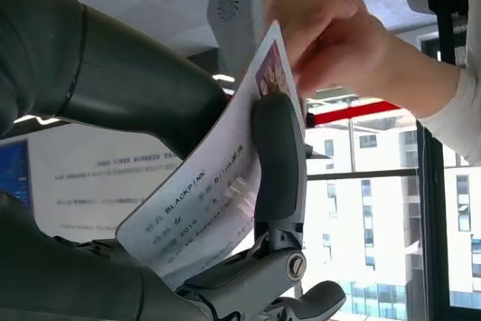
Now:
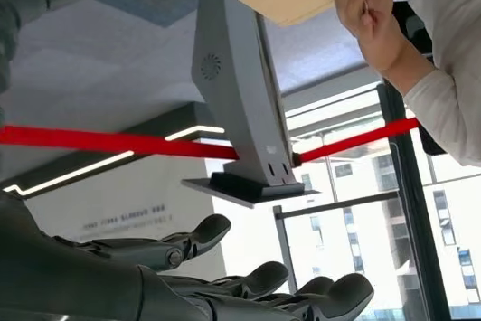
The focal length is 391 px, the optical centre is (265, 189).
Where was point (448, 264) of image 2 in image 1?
[458, 250]
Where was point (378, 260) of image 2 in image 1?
[388, 236]
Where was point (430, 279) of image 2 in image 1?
[435, 264]
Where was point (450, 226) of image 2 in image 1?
[468, 212]
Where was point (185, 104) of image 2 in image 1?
[207, 50]
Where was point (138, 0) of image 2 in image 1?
out of view
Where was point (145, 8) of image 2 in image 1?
out of view
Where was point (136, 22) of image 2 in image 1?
out of view
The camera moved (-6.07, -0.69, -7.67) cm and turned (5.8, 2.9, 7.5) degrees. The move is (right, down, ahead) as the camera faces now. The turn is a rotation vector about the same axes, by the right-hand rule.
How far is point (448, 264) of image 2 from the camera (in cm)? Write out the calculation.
Match in image 1: (458, 250)
Lens distortion: small
With the camera's turn undone = (458, 250) rotated by (-5.8, -2.9, -7.5) degrees = (446, 265)
Disparity in x = 446 - 448 = -2 px, too small to triangulate
Depth ≈ 337.2 cm
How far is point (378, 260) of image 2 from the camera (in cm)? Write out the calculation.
Match in image 1: (388, 236)
Lens distortion: small
With the camera's turn undone = (388, 236) rotated by (-5.8, -2.9, -7.5) degrees = (376, 260)
Disparity in x = 376 - 378 = -2 px, too small to triangulate
Depth ≈ 383.9 cm
